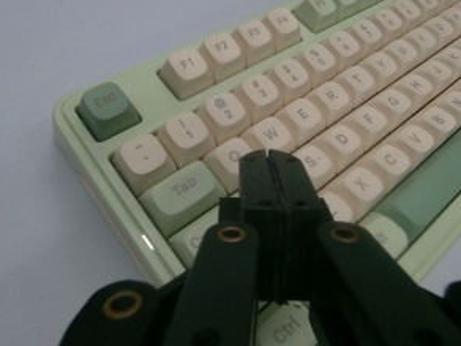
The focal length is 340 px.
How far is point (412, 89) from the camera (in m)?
0.164
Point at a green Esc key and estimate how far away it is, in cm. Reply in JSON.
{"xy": [108, 112], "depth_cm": 12.9}
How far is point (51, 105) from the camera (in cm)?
17.5
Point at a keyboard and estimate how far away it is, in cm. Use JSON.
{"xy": [389, 76], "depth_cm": 16.8}
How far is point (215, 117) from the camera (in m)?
0.136
